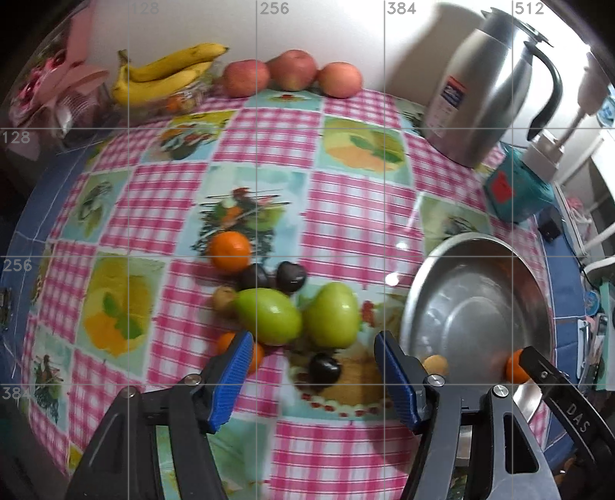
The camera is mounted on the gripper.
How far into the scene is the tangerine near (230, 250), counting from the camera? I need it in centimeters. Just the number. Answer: 17.4
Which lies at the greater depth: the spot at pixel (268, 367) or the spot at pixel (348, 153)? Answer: spot at pixel (348, 153)
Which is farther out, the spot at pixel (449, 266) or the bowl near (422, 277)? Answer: spot at pixel (449, 266)
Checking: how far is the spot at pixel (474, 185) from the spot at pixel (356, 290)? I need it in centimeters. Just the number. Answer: 24.7
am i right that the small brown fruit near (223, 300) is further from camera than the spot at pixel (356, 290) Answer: No
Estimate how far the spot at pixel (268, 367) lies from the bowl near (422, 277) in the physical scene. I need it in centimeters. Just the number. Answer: 14.2
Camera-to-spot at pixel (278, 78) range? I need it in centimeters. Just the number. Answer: 28.2
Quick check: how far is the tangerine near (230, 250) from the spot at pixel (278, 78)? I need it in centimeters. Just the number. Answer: 31.0
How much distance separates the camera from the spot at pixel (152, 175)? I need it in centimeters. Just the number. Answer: 23.0
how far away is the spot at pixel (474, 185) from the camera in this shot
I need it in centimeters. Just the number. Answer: 26.4
